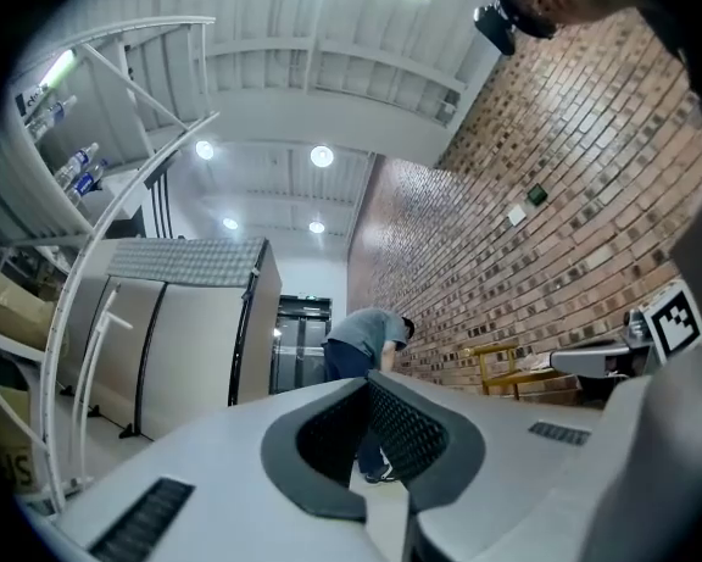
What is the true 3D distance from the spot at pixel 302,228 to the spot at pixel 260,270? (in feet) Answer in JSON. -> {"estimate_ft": 19}
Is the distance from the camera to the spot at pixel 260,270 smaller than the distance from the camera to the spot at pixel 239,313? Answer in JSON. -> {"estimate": false}
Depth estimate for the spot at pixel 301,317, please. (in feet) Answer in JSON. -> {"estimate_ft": 20}
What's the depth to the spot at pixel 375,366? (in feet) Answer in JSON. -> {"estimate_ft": 4}
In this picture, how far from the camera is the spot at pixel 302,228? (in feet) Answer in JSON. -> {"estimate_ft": 22}
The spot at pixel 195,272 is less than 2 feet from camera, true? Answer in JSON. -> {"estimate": false}
